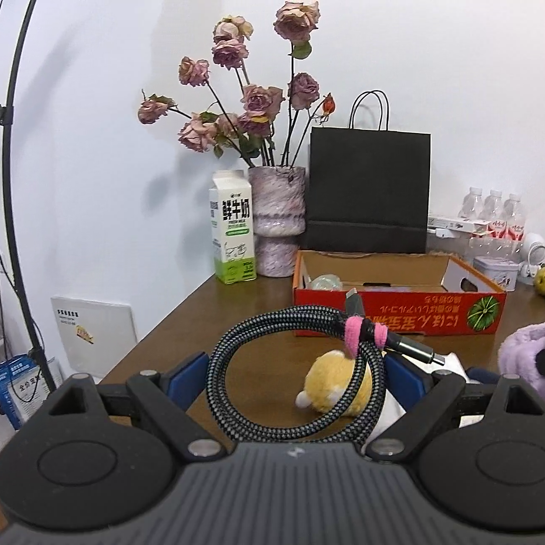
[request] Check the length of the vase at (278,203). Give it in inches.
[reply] 9 in
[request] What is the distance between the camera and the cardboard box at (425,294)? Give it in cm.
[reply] 40 cm
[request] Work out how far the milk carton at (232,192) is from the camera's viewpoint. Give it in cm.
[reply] 60 cm
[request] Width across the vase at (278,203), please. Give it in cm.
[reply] 11 cm
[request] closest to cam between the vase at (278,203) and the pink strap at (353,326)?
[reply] the pink strap
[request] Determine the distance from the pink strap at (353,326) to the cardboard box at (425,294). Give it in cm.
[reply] 29 cm
